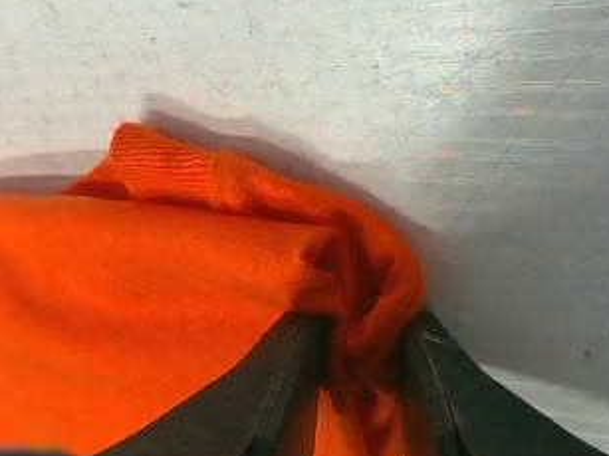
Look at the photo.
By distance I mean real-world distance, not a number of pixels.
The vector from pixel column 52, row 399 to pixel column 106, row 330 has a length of 0.05 meters.
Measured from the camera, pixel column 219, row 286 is 0.16 meters away.
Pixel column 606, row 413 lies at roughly 0.14 meters from the camera.
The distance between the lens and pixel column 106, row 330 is 0.19 meters.
